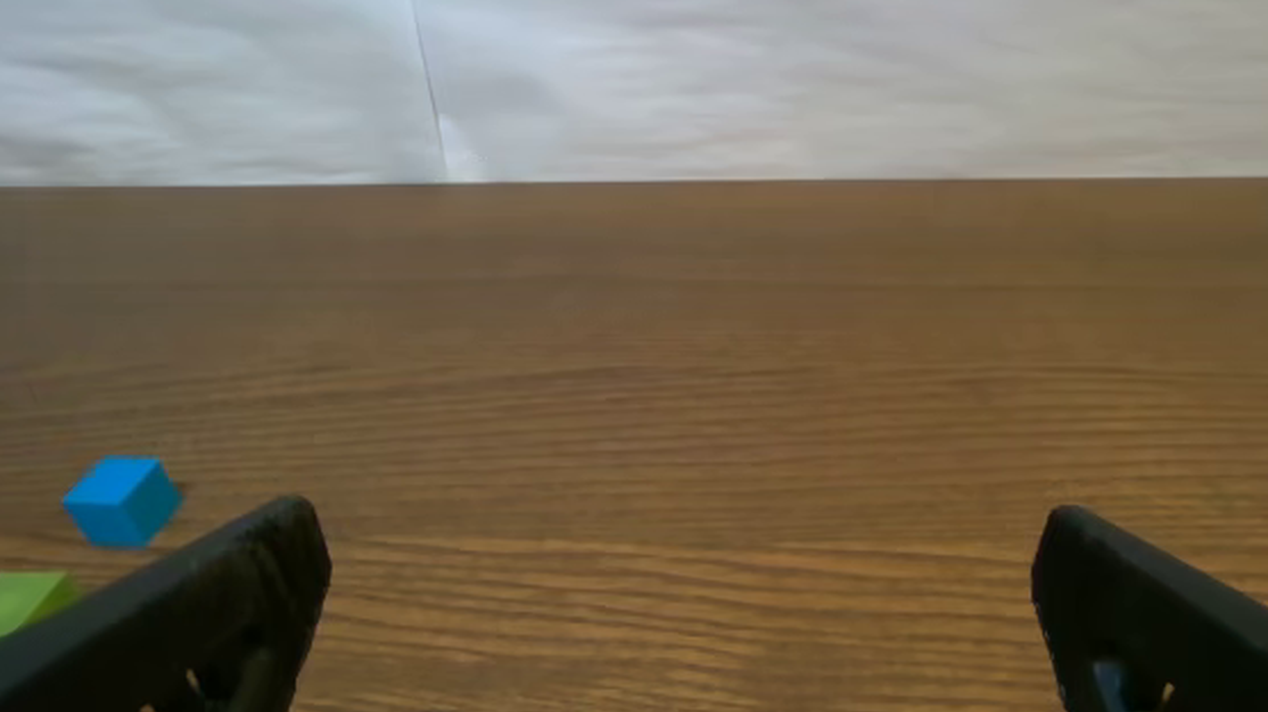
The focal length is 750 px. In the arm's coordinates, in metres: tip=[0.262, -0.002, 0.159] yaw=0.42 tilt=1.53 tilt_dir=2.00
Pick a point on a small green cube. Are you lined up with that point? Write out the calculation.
Small green cube: at (23, 597)
Going straight down, the gripper lands: below the picture
Error right in the picture ~ -0.240 m
Error up in the picture ~ 0.101 m
Picture right, in the arm's axes = (cos(yaw), sin(yaw)) = (cos(0.42), sin(0.42)) = (0.913, 0.408)
Picture up, in the arm's axes = (-sin(yaw), cos(yaw)) = (-0.408, 0.913)
Move = error right * picture right + error up * picture up = -0.240 * (0.913, 0.408) + 0.101 * (-0.408, 0.913) = (-0.260, -0.006) m
New position = tip + move = (0.262, -0.002) + (-0.260, -0.006) = (0.002, -0.008) m
Length of the move = sqrt((-0.260)**2 + (-0.006)**2) = 0.260 m
Lined up (within 0.02 m)? 0.260 >= 0.02, so no
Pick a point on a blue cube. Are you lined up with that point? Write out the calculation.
Blue cube: at (124, 499)
Going straight down, the gripper lands: below the picture
Error right in the picture ~ -0.238 m
Error up in the picture ~ 0.150 m
Picture right, in the arm's axes = (cos(yaw), sin(yaw)) = (cos(0.42), sin(0.42)) = (0.913, 0.408)
Picture up, in the arm's axes = (-sin(yaw), cos(yaw)) = (-0.408, 0.913)
Move = error right * picture right + error up * picture up = -0.238 * (0.913, 0.408) + 0.150 * (-0.408, 0.913) = (-0.278, 0.040) m
New position = tip + move = (0.262, -0.002) + (-0.278, 0.040) = (-0.016, 0.038) m
Length of the move = sqrt((-0.278)**2 + 0.040**2) = 0.281 m
Lined up (within 0.02 m)? 0.281 >= 0.02, so no
